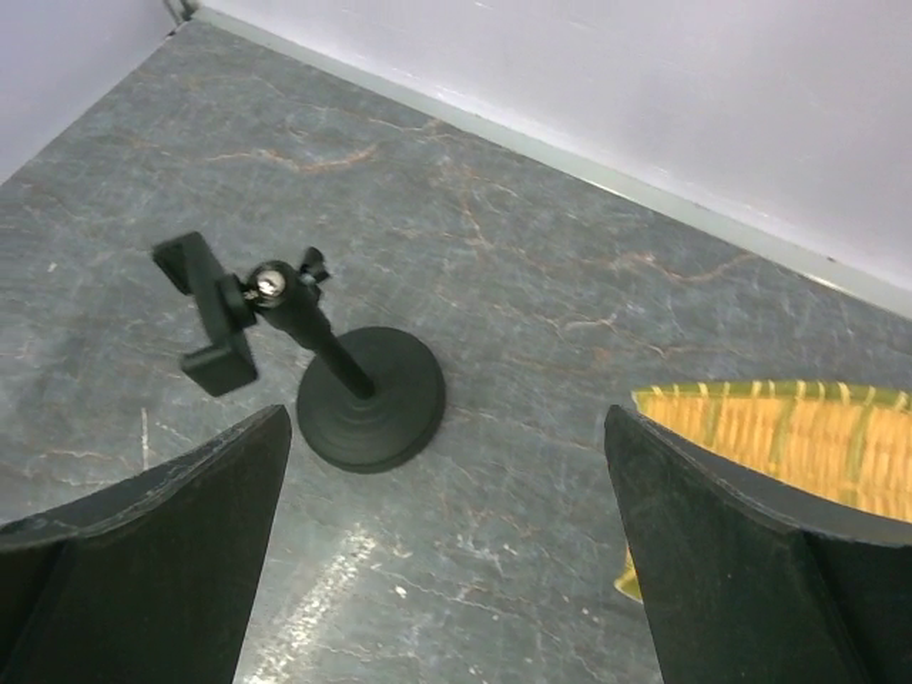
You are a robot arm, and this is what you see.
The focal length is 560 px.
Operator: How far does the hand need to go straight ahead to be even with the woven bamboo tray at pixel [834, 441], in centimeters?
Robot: 9.5
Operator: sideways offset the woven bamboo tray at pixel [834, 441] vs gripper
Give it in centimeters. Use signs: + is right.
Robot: 24.1
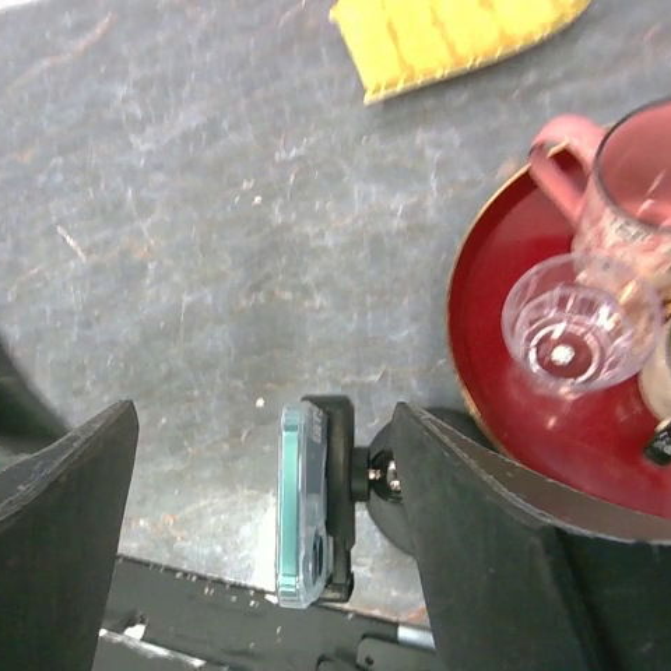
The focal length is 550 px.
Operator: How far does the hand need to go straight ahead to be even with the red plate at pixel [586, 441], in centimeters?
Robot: 10.9
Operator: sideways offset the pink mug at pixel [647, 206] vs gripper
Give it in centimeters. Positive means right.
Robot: 24.6
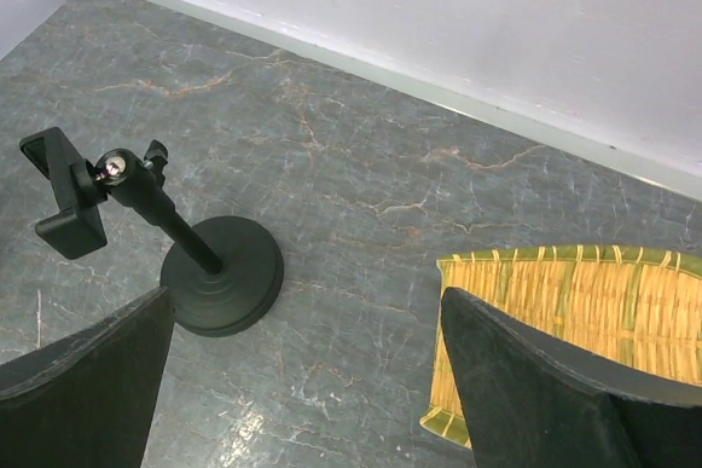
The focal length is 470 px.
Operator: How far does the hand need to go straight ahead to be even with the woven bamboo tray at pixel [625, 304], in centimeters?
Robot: 9.8
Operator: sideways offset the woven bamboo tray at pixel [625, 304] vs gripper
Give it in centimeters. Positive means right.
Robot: 22.7
